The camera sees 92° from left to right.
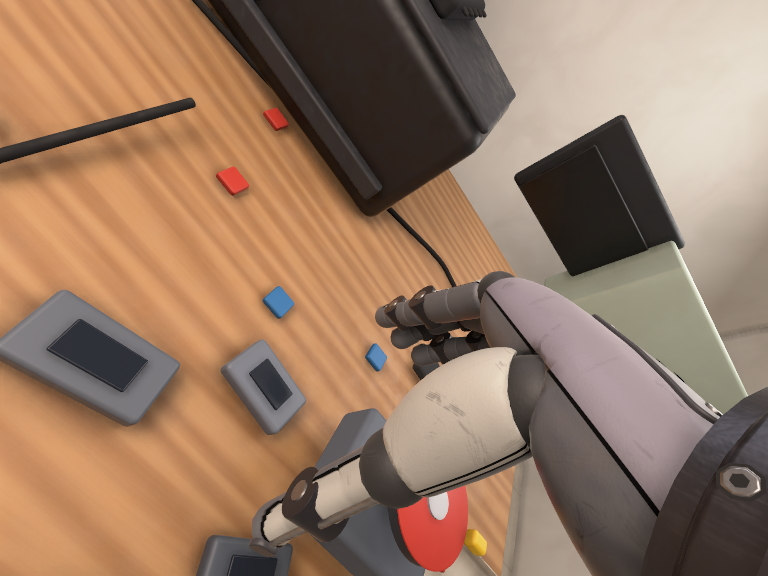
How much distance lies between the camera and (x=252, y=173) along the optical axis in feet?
2.41

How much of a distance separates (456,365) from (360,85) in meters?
0.80

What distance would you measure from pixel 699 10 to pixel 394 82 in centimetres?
195.0

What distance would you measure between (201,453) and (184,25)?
798mm

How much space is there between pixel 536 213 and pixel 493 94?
3.059 ft

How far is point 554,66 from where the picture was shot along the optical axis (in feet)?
6.66

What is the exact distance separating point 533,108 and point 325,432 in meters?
2.23

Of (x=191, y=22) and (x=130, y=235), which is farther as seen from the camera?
(x=191, y=22)

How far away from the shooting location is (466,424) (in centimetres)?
7.6

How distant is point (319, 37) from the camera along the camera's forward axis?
739mm

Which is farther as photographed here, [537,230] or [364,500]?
[537,230]

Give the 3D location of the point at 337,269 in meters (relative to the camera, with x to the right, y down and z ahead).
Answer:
(-0.102, -0.041, 0.816)

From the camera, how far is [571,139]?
2.18 meters

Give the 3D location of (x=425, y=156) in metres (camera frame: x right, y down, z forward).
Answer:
(0.088, -0.279, 0.786)

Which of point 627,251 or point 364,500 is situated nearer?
point 364,500

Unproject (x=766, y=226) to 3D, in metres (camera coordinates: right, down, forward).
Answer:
(2.116, -0.340, 2.050)

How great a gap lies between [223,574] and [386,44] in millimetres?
866

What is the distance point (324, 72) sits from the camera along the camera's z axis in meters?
0.77

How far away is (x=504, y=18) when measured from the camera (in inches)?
78.76

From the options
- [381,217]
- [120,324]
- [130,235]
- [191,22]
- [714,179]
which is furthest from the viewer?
[714,179]

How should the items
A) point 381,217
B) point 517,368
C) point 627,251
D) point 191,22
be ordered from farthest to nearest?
point 627,251
point 381,217
point 191,22
point 517,368

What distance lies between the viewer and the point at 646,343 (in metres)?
1.57

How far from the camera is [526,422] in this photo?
0.240ft
